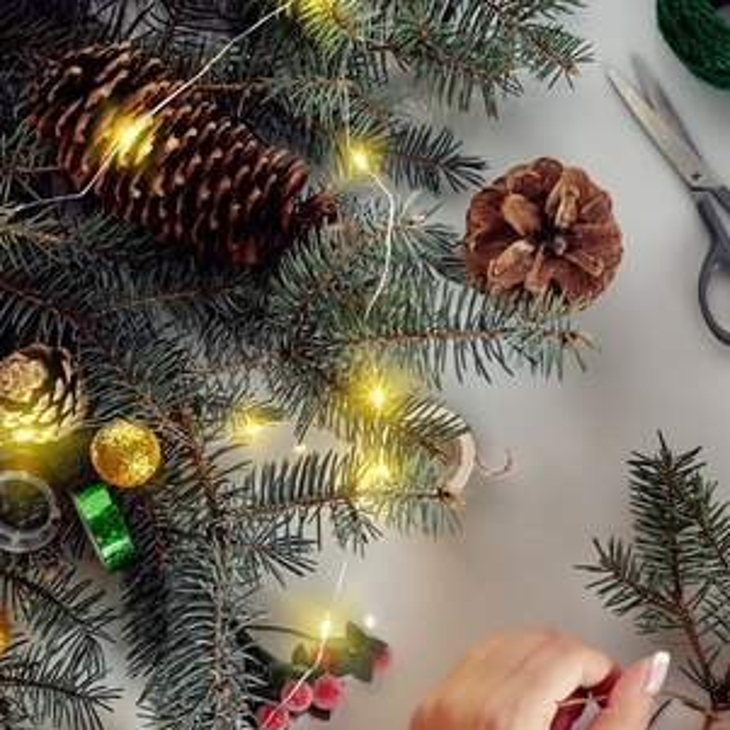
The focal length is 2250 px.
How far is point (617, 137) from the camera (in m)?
1.059
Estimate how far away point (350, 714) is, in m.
1.048
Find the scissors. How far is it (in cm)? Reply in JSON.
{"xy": [726, 200], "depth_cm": 104.1}
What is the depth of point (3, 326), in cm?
96.5
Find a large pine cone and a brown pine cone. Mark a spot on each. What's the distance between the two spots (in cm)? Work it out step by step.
Large pine cone: at (170, 158), depth ≈ 94.3 cm
Brown pine cone: at (542, 234), depth ≈ 94.4 cm
Difference across the image ≈ 15.8 cm
Depth difference = 94.4 - 94.3 = 0.1 cm
Straight-line distance = √(difference across the image² + depth difference²) = √(15.8² + 0.1²) = 15.8 cm
